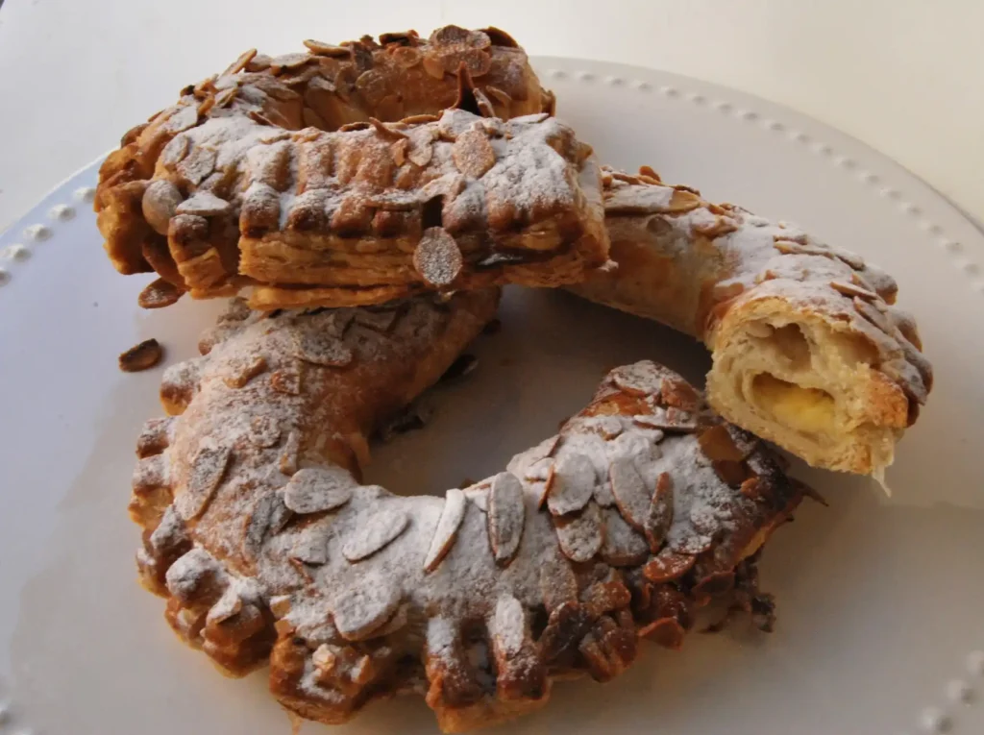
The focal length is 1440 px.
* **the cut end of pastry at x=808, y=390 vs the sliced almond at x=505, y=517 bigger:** the cut end of pastry
